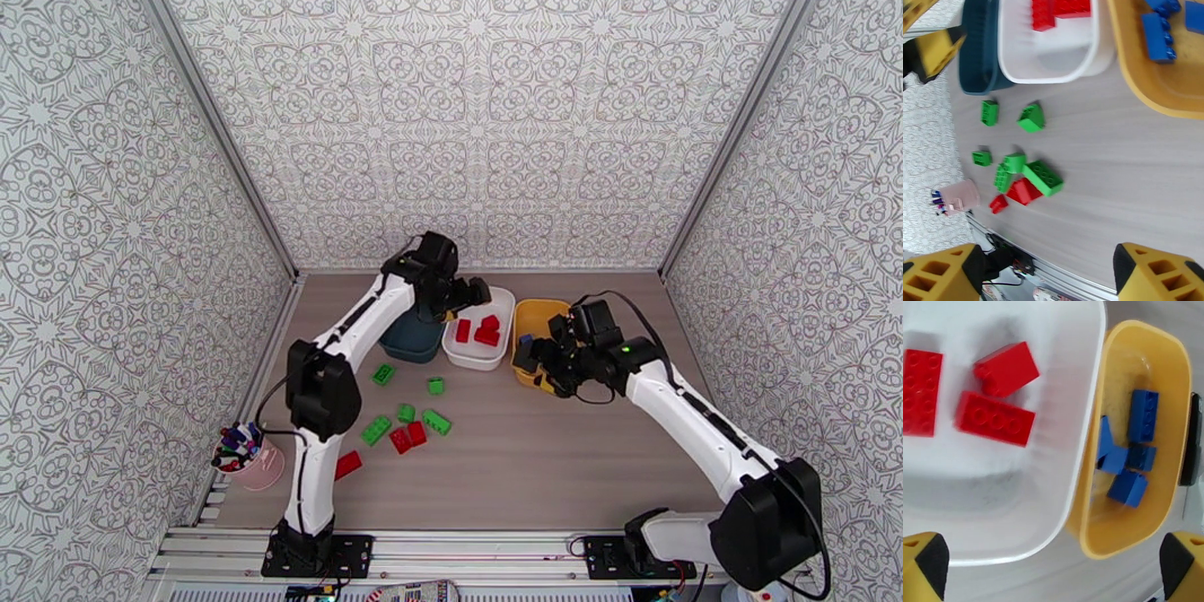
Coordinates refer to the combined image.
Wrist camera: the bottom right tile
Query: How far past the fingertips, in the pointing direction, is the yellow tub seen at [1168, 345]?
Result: 22.6 cm
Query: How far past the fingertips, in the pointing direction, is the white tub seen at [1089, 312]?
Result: 17.0 cm
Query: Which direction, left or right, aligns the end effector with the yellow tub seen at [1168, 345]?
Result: right
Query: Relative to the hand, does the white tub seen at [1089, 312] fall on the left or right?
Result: right
